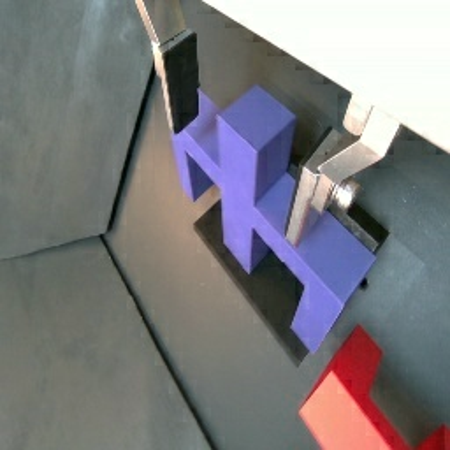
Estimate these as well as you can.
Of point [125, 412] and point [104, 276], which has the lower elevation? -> Point [104, 276] is lower.
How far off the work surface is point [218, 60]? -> It's 0.000 m up.
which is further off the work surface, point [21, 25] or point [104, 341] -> It's point [21, 25].
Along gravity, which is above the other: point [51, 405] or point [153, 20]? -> Point [153, 20] is higher.
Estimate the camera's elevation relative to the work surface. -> It's 0.216 m up.
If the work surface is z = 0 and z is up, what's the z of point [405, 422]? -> Its height is 0.000 m.
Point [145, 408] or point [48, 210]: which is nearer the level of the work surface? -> It's point [145, 408].
